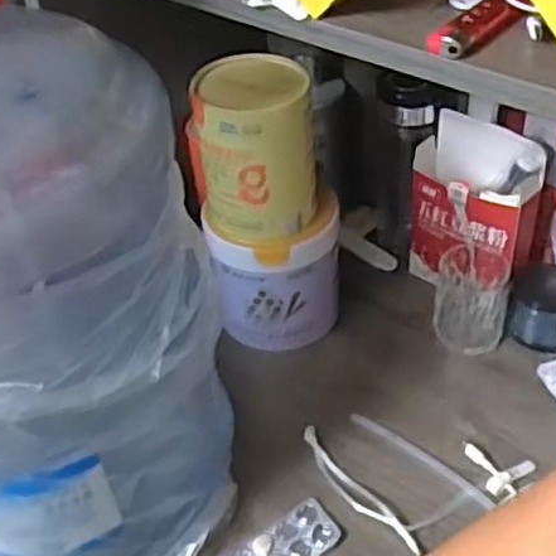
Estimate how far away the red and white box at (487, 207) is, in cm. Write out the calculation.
Edges: (484, 121), (484, 281)
True span ≈ 16.1 cm
Span in pixels = 281 - 121 = 160 px
Focal length ≈ 800 px
Distance = focal length · true span / span in pixels = 800 · 16.1 / 160 = 80.5 cm
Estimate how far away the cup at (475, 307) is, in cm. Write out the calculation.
Edges: (470, 248), (470, 355)
True span ≈ 10.6 cm
Span in pixels = 355 - 248 = 107 px
Distance = focal length · true span / span in pixels = 800 · 10.6 / 107 = 79.3 cm
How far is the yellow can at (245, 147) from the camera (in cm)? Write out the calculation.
Edges: (246, 52), (258, 240)
True span ≈ 16.7 cm
Span in pixels = √((258 - 246)² + (240 - 52)²) = 188 px
Distance = focal length · true span / span in pixels = 800 · 16.7 / 188 = 71.1 cm
